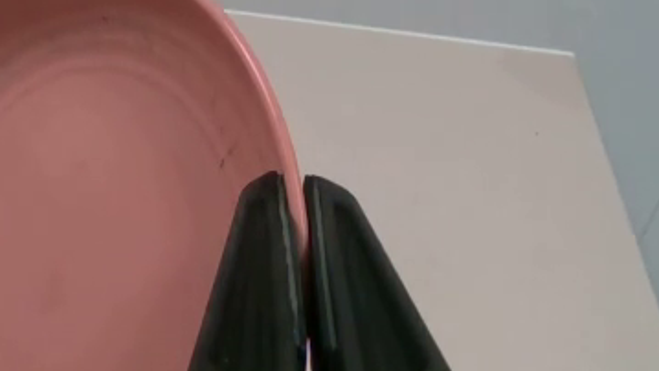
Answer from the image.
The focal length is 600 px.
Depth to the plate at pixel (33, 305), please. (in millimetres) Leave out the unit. 168
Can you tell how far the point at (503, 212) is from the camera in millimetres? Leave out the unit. 501
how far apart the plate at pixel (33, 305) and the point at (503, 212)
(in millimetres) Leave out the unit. 403
